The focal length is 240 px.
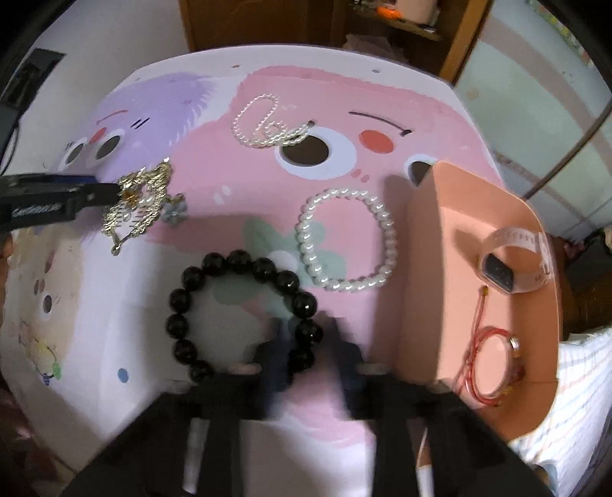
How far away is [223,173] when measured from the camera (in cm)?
16.5

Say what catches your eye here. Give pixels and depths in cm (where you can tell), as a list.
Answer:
- smartwatch [513,260]
- pearl bracelet [346,238]
- black bead bracelet [244,317]
- red cord bracelet [493,367]
- pink tray [428,267]: 11.4 cm

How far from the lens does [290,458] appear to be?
0.10 m

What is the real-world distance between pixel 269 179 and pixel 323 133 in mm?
73

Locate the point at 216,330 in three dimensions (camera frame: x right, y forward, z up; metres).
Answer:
(-0.053, 0.126, -0.040)

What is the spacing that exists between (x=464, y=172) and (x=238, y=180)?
0.543 ft

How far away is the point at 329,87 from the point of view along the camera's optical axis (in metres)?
0.22

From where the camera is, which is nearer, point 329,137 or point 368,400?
point 368,400

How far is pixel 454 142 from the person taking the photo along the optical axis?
207mm

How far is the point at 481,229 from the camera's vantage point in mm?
161

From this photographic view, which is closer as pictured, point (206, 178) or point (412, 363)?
point (412, 363)

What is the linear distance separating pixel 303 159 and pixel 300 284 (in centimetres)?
10.1

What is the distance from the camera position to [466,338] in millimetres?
130

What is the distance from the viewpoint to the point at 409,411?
5.6cm

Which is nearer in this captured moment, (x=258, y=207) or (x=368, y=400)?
(x=368, y=400)

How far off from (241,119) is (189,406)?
0.23 meters

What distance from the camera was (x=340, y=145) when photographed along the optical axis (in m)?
0.18

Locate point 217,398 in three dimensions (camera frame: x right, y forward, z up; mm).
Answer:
(-28, 62, -43)
